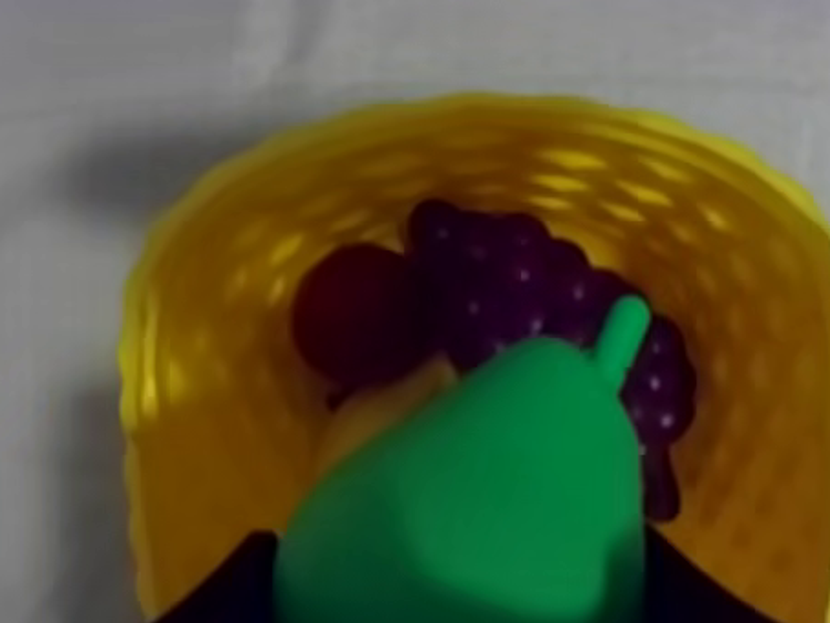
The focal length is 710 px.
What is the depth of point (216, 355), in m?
0.217
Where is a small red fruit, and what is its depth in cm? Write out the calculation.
Pixel: (348, 313)
Edges: (333, 251), (378, 384)
Size in pixels = sqrt((378 - 333)^2 + (384 - 251)^2) = 140 px
Physical size ≈ 5.0 cm
Distance = focal length * physical size / size in pixels = 710 * 5.0 / 140 = 25.4 cm
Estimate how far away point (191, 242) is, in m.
0.188
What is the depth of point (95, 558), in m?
0.311
